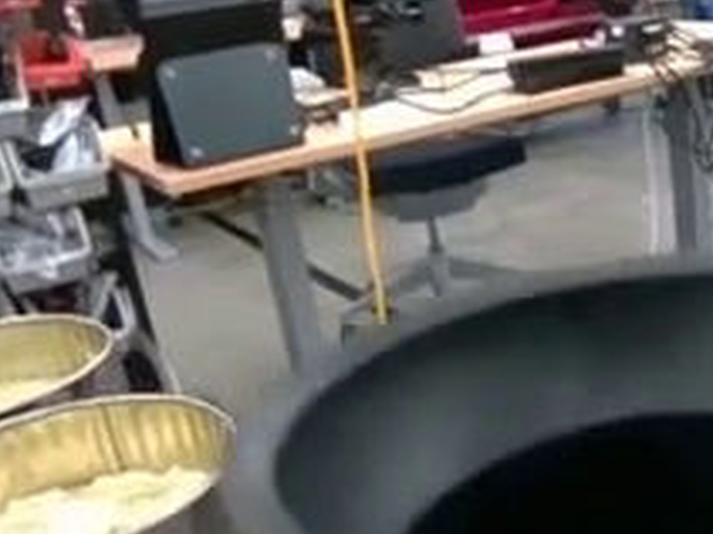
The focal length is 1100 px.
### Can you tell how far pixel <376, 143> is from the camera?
2.2 m

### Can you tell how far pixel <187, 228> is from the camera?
4.8 m

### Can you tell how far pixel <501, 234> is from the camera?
3.8 m

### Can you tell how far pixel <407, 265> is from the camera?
3.6 m

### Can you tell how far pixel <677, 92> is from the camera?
2.8 m

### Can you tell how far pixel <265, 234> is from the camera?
2.5 m

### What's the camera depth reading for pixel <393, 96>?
2.6 m

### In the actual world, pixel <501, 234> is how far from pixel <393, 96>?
1.3 m

